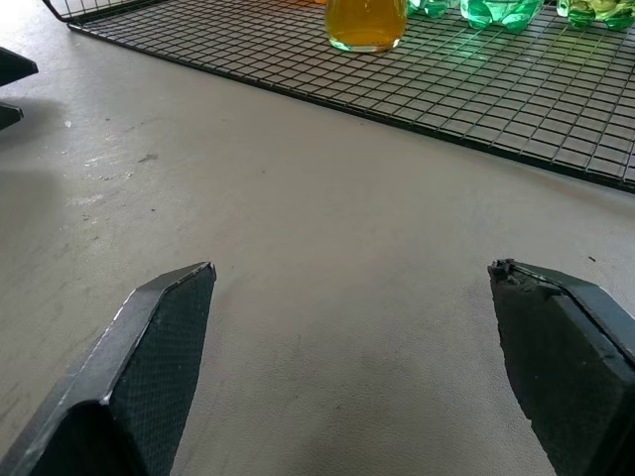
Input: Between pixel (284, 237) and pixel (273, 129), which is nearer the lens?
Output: pixel (284, 237)
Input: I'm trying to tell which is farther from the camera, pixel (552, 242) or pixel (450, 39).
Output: pixel (450, 39)
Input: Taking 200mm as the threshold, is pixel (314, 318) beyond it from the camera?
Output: no
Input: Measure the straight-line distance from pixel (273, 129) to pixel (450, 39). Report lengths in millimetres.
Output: approx. 178mm
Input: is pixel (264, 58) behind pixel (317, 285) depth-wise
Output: yes
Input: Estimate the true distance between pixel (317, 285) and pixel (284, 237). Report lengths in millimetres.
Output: approx. 26mm
